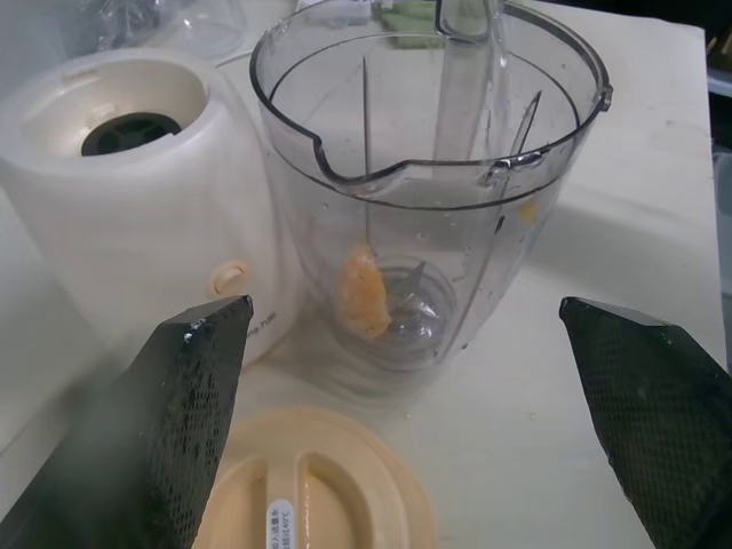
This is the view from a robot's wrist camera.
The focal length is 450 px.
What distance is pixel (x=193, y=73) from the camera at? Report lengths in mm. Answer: 218 mm
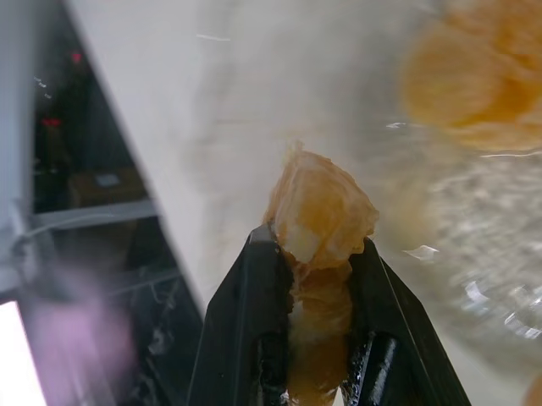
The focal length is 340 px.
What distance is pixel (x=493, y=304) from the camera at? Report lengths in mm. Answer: 117 mm
